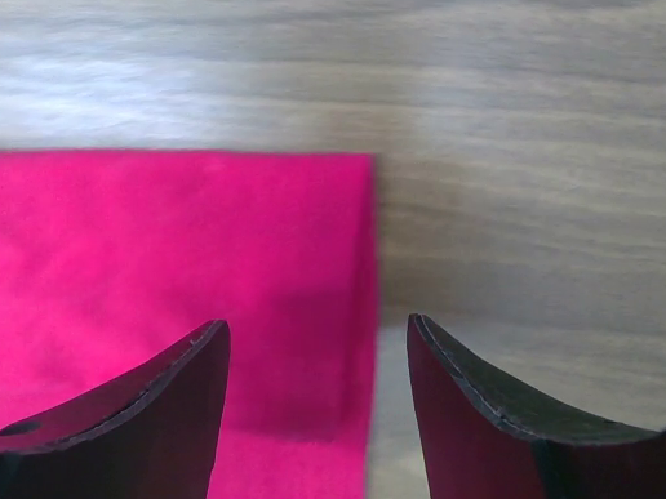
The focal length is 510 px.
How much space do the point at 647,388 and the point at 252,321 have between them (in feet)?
0.457

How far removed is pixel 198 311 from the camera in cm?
17.5

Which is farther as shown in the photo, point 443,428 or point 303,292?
point 303,292

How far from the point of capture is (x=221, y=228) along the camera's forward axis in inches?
6.57

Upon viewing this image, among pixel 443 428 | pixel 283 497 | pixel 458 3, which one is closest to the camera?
pixel 443 428

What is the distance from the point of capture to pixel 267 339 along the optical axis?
17.7 centimetres

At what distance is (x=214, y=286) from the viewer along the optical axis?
0.172 metres

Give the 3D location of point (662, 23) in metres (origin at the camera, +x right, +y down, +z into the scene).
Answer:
(0.095, -0.065, 0.146)

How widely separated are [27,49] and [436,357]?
155 mm

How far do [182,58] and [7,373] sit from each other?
131 mm

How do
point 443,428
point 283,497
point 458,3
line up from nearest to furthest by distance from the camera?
1. point 443,428
2. point 458,3
3. point 283,497

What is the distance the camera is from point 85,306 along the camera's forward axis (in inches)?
6.89

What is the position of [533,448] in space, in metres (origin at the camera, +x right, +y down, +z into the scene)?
(0.022, 0.022, 0.055)

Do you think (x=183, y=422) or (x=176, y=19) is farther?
(x=176, y=19)

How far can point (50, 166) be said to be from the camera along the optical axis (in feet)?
0.546

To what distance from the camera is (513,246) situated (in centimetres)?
16.5

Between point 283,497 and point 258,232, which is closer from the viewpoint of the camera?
point 258,232

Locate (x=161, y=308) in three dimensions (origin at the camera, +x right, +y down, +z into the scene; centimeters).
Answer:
(-5.9, 2.0, 17.4)

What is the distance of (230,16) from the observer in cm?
15.3

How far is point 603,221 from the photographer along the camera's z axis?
16.1cm

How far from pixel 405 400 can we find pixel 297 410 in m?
0.039

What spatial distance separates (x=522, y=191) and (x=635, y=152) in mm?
35

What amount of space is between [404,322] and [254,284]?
5.3 cm
